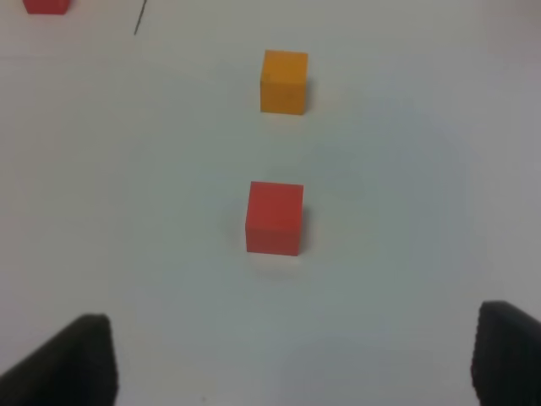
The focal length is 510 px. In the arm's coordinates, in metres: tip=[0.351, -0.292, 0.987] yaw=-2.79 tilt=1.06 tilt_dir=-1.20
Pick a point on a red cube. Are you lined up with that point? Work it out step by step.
Red cube: pixel (275, 217)
Spot straight below the gripper: below the picture
Error right in the picture ≈ 0.002 m
Error up in the picture ≈ 0.168 m
Picture right, in the arm's axes = (cos(yaw), sin(yaw)) = (cos(-2.79), sin(-2.79)) = (-0.939, -0.344)
Picture up, in the arm's axes = (-sin(yaw), cos(yaw)) = (0.344, -0.939)
Move = error right * picture right + error up * picture up = 0.002 * (-0.939, -0.344) + 0.168 * (0.344, -0.939) = (0.056, -0.158) m
Target = tip + move = (0.351, -0.292) + (0.056, -0.158) = (0.407, -0.450) m
Distance to move = sqrt(0.056^2 + (-0.158)^2) = 0.168 m
Lined up (within 0.02 m)? 0.168 >= 0.02, so no
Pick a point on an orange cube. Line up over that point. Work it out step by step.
Orange cube: pixel (286, 80)
Spot straight below the gripper: below the picture
Error right in the picture ≈ 0.014 m
Error up in the picture ≈ 0.310 m
Picture right, in the arm's axes = (cos(yaw), sin(yaw)) = (cos(-2.79), sin(-2.79)) = (-0.939, -0.344)
Picture up, in the arm's axes = (-sin(yaw), cos(yaw)) = (0.344, -0.939)
Move = error right * picture right + error up * picture up = 0.014 * (-0.939, -0.344) + 0.310 * (0.344, -0.939) = (0.093, -0.296) m
Target = tip + move = (0.351, -0.292) + (0.093, -0.296) = (0.444, -0.588) m
Distance to move = sqrt(0.093^2 + (-0.296)^2) = 0.310 m
Already lined up (within 0.02 m)? 0.310 >= 0.02, so no
